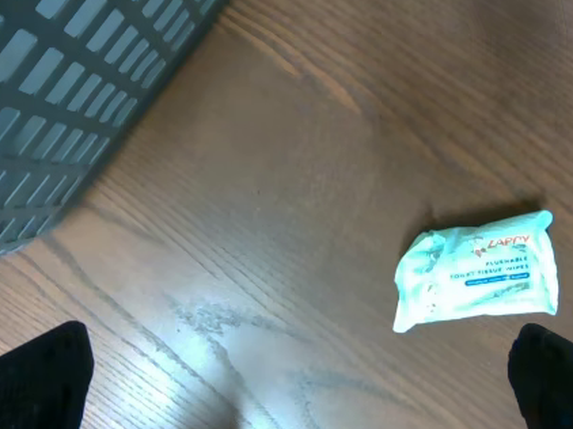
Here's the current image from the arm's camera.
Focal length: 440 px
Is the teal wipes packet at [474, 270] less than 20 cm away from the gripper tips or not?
nope

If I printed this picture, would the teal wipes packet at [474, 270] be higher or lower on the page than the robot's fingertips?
higher

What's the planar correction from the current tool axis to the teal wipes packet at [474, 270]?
right: 13.6 cm, down: 13.0 cm

